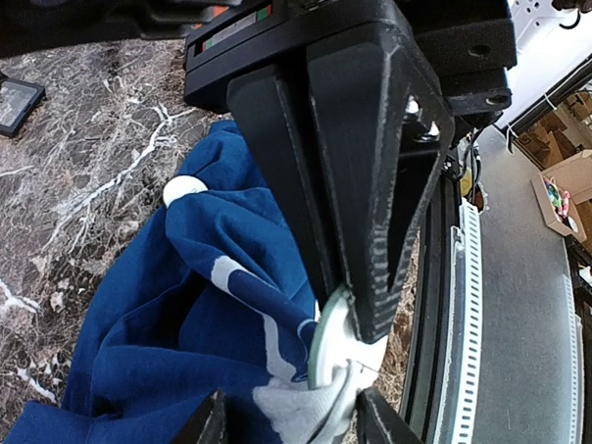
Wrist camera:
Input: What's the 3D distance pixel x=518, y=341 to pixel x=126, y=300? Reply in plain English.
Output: That's roughly 20.4 inches.
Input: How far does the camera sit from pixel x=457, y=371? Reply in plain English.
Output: The depth is 13.5 inches.
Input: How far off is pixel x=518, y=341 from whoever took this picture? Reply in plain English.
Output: Roughly 16.3 inches.
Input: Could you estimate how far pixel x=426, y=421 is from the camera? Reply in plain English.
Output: Approximately 11.8 inches.
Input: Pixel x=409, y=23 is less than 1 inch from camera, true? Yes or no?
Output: No.
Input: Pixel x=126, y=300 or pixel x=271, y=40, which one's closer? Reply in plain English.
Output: I'd say pixel x=271, y=40.
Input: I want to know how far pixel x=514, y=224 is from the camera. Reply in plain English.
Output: It's roughly 21.3 inches from the lens.
